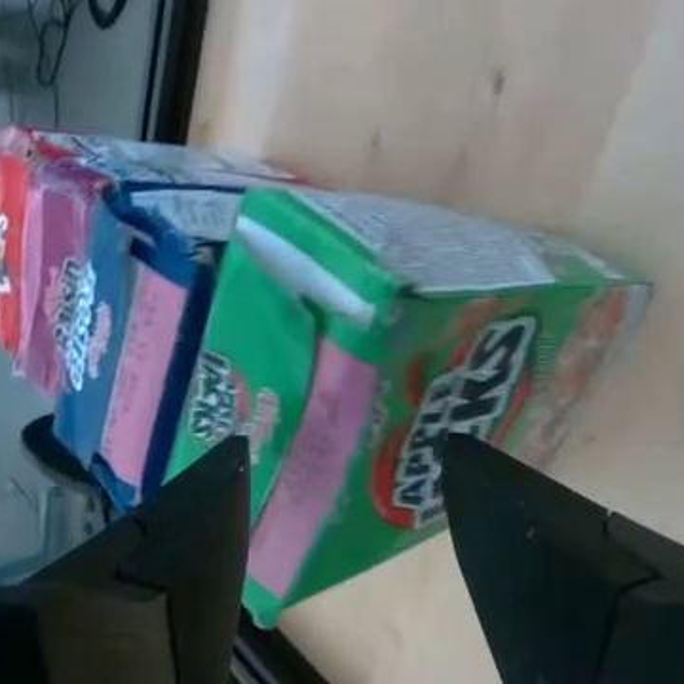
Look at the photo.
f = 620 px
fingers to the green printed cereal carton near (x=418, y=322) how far about 1.1in
